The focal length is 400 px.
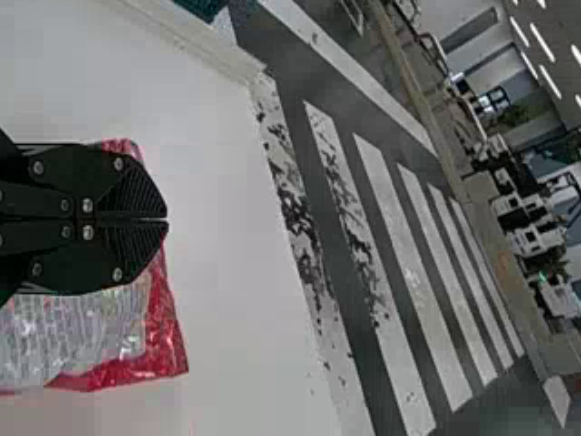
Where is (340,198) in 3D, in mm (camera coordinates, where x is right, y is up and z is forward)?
(330, 127, 2622)

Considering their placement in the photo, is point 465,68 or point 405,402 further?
point 465,68

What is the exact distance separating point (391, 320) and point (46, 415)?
94.51 inches

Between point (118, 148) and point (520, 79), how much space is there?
1337.3 cm

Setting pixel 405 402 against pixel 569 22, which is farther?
pixel 569 22

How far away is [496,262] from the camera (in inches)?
246.23

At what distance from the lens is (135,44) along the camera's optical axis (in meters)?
0.455

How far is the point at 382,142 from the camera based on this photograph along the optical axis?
401.9cm

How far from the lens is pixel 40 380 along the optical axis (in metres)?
0.183

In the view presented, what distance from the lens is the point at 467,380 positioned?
3.065m

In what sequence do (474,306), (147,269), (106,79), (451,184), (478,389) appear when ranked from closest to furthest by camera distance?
(147,269)
(106,79)
(478,389)
(474,306)
(451,184)

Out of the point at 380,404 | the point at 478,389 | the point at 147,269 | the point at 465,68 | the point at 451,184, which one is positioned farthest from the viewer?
the point at 465,68

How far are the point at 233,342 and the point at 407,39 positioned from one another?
900.0 cm

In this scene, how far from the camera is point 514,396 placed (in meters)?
3.953

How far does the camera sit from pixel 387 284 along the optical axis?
2.652 meters

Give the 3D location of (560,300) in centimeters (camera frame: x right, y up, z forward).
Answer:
(510.7, -156.7, 743.5)

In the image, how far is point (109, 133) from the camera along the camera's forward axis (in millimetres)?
372

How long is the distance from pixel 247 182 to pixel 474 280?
477.3 cm

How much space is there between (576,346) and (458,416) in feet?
17.446

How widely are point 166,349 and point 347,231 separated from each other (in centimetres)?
228.4

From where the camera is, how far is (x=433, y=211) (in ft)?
14.686

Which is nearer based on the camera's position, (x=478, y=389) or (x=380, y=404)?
(x=380, y=404)

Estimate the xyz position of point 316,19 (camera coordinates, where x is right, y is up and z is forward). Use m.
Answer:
(0.270, 2.058, 4.051)
